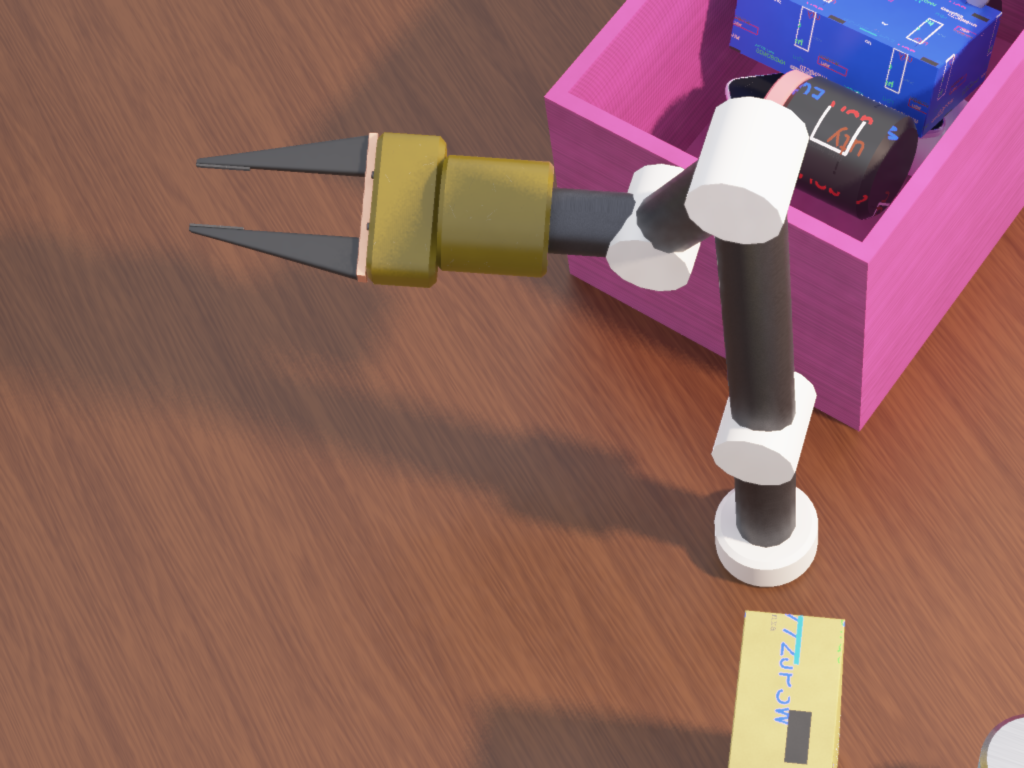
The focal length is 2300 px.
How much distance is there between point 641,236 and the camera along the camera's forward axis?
1.427m

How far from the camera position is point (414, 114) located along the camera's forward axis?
1.875 metres

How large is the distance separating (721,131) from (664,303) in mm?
473

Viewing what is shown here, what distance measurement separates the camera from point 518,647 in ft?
5.315

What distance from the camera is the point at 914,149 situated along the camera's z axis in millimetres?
1636

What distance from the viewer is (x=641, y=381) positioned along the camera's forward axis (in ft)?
5.650

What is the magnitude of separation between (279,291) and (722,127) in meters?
0.624

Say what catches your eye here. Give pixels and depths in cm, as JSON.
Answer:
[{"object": "jar", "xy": [848, 144], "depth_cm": 159.3}]

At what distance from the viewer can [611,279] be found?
5.717ft

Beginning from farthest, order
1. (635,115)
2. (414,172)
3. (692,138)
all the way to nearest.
(692,138), (635,115), (414,172)

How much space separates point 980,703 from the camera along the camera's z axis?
1563 mm

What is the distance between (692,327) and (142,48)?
55.3 centimetres

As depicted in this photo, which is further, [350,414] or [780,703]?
[350,414]

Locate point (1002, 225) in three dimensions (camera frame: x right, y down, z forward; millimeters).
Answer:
(371, -120, 1742)

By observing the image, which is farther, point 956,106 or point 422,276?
point 956,106

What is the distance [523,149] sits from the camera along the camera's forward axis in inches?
72.64

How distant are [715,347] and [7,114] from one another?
637mm

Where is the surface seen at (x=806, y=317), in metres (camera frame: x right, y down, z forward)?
(0.205, -0.046, 1.600)
